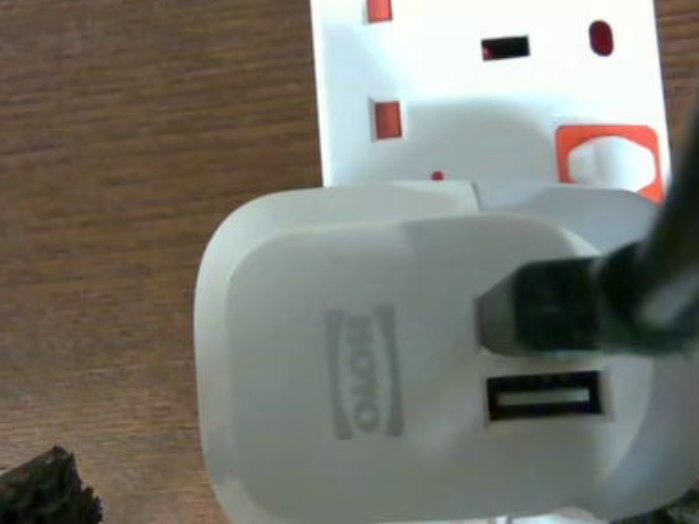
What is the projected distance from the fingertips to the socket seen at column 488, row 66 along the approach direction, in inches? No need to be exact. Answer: around 2 in
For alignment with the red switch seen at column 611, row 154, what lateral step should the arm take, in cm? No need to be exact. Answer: right: 5 cm
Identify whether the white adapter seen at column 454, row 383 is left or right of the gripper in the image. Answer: right
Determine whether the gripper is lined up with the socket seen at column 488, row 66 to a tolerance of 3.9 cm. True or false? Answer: false
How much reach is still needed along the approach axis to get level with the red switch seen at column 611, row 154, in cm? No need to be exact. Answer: around 4 cm
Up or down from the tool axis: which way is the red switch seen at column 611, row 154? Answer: up
